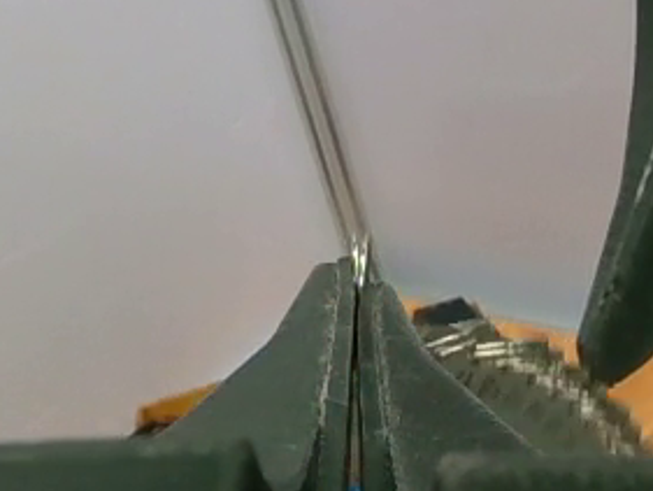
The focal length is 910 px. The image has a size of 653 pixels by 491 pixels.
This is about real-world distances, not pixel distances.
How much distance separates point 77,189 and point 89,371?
0.175m

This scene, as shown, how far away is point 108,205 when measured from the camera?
2.882 feet

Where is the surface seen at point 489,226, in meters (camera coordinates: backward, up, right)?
(-0.964, 0.021, 0.174)

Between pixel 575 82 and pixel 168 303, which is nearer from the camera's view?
pixel 575 82

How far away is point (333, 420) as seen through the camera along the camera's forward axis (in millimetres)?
89

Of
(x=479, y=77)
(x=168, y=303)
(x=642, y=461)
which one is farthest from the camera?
(x=168, y=303)

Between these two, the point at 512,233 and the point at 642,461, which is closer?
the point at 642,461

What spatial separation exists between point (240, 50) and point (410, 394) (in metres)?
0.903

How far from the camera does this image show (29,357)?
84.3 centimetres

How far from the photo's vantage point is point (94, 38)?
84.2 centimetres

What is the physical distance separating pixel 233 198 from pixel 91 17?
0.248m

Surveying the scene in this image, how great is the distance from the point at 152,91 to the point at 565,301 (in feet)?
1.551

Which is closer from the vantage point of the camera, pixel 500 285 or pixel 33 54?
pixel 33 54

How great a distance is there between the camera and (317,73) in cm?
101.1

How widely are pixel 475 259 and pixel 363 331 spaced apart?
90.1 cm

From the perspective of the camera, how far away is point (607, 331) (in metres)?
0.187

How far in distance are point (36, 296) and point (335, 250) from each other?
38.5 cm

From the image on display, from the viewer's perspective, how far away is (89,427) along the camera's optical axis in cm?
89.6

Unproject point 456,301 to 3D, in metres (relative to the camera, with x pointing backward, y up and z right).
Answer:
(-0.840, -0.050, 0.120)

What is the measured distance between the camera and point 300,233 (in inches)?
41.85

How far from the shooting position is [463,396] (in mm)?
95

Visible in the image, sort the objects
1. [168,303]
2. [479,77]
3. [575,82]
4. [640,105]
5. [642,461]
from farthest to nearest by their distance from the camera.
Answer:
[168,303], [479,77], [575,82], [640,105], [642,461]

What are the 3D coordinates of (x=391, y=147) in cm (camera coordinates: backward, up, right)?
(-99.9, 10.9, 7.2)
